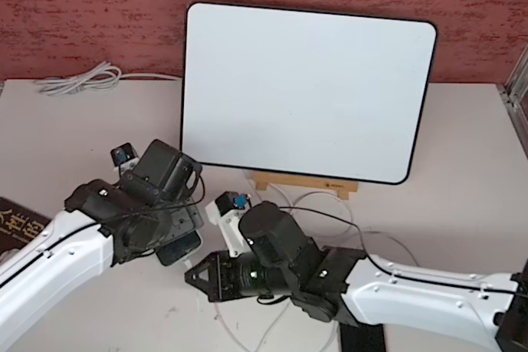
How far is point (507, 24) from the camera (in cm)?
114.6
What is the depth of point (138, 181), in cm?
63.5
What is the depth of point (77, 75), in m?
1.209
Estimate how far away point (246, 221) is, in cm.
68.7
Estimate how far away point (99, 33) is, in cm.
116.5
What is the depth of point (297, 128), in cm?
96.9
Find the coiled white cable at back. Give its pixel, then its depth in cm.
(51, 86), 119.3 cm
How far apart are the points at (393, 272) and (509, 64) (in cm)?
84.7
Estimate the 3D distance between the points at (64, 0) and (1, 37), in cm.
18.1
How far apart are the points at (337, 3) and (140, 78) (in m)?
0.460
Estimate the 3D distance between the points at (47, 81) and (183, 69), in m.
0.385
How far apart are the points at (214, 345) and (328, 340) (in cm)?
18.1
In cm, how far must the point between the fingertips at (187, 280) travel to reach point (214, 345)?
13.3
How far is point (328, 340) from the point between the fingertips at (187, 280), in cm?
25.2
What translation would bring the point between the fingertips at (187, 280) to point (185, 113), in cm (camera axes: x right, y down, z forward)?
-1.6, -25.3, 17.2
